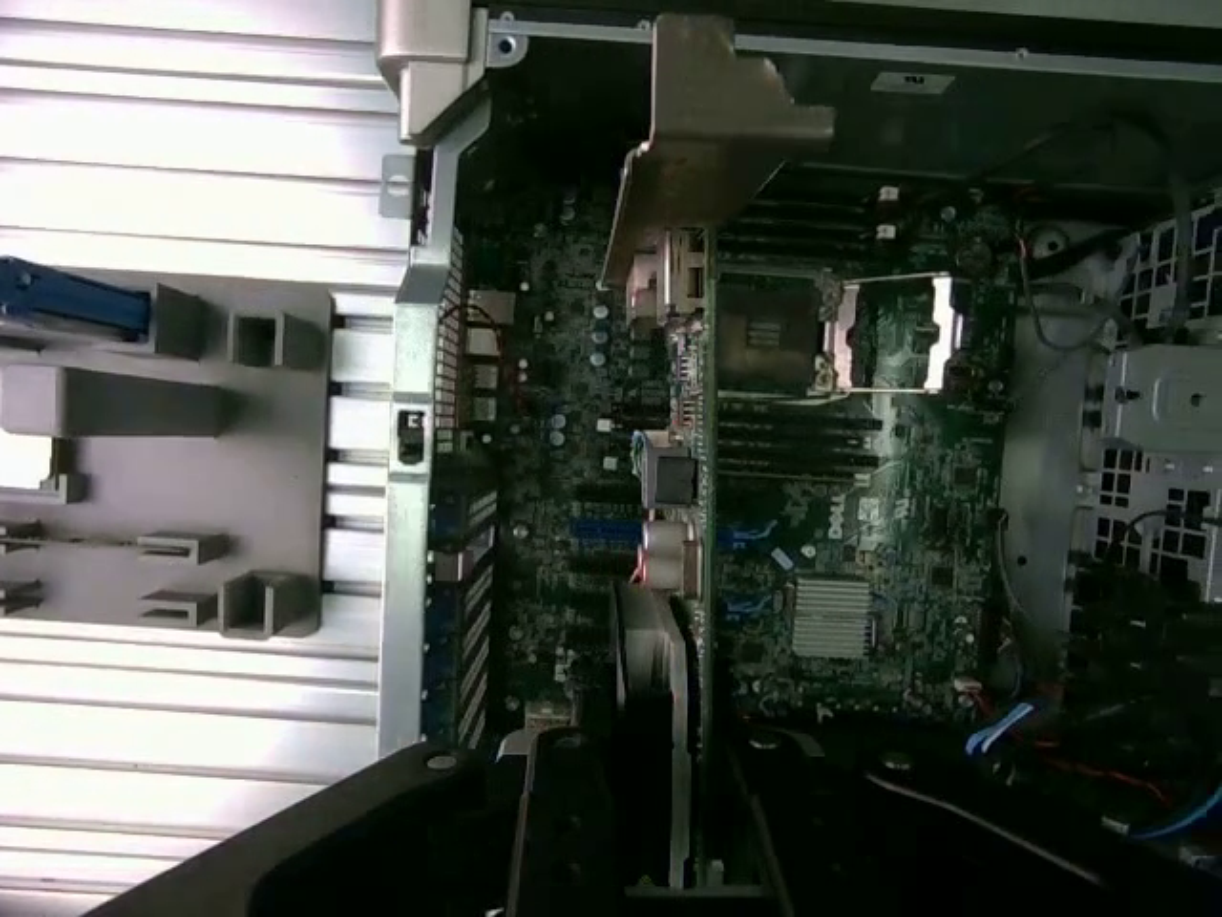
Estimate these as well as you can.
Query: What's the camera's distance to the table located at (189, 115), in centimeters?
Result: 43.7 centimeters
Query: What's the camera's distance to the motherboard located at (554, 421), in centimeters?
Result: 42.0 centimeters
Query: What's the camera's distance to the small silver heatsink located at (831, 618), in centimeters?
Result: 42.6 centimeters
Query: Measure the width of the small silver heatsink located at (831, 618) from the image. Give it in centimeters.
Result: 4.6 centimeters
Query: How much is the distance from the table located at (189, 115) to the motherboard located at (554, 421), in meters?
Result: 0.283 meters
